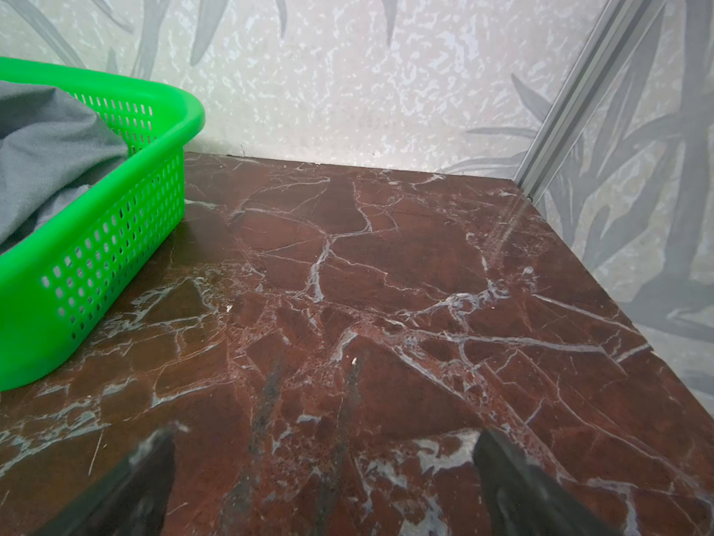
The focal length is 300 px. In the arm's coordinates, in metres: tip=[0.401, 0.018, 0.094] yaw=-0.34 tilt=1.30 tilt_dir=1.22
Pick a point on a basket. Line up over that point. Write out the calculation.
Basket: pixel (0, 324)
Going straight down, the gripper lands at: (306, 511)
Gap right in the picture ≈ -0.155 m
Gap up in the picture ≈ 0.058 m
Picture right, in the arm's axes = (cos(yaw), sin(yaw)) = (cos(-0.34), sin(-0.34)) = (0.943, -0.333)
Picture up, in the arm's axes = (-sin(yaw), cos(yaw)) = (0.333, 0.943)
Move = gap right × picture right + gap up × picture up = -0.155 × (0.943, -0.333) + 0.058 × (0.333, 0.943) = (-0.127, 0.106) m
Goal = tip + move = (0.401, 0.018) + (-0.127, 0.106) = (0.274, 0.124) m
Distance to move = √((-0.127)² + 0.106²) = 0.165 m
Already lined up (within 0.02 m)? 0.165 ≥ 0.02, so no
